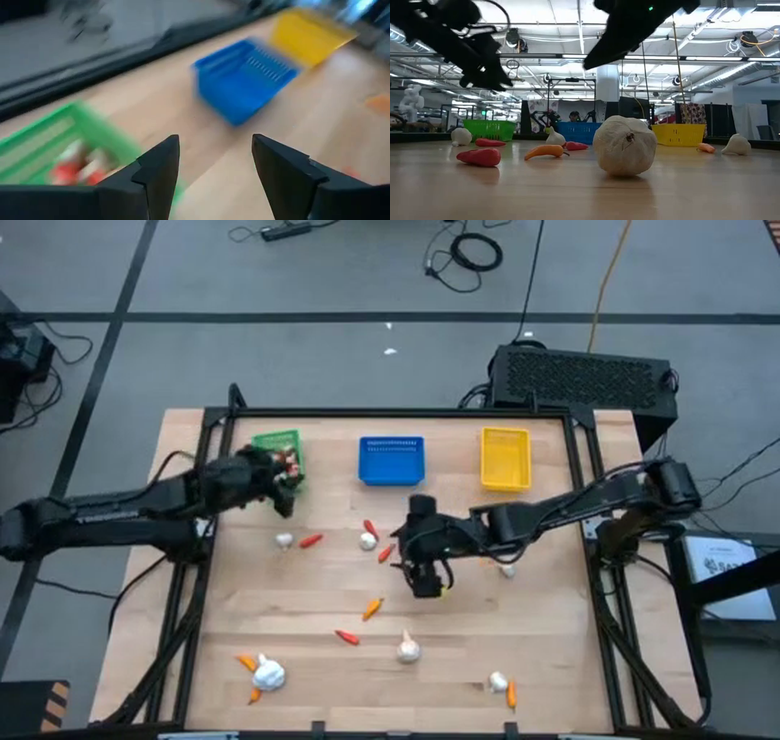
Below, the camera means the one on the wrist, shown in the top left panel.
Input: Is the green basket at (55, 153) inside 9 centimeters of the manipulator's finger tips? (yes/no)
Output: no
